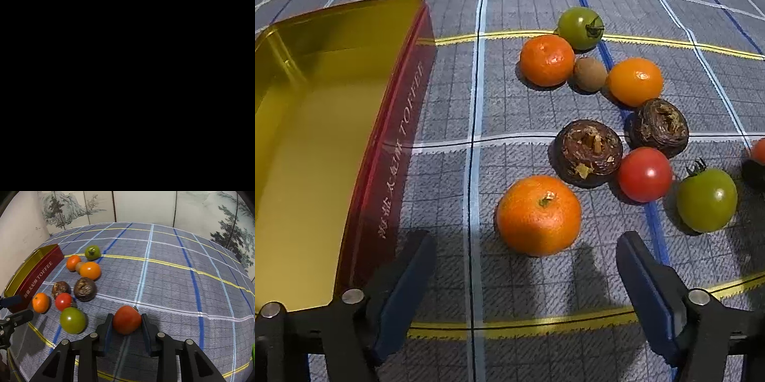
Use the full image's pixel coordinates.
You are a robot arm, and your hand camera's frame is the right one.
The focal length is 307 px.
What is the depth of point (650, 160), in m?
0.154
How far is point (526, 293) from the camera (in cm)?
14.2
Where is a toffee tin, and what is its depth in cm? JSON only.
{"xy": [289, 134], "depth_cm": 19.0}
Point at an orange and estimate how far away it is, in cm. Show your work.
Location: (538, 215)
Opposite edges: (494, 215), (581, 215)
Size in pixels = 581 - 494 = 87 px
True size: about 4.1 cm
Depth = focal length * true size / size in pixels = 307 * 4.1 / 87 = 14.5 cm
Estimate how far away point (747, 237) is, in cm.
15.6
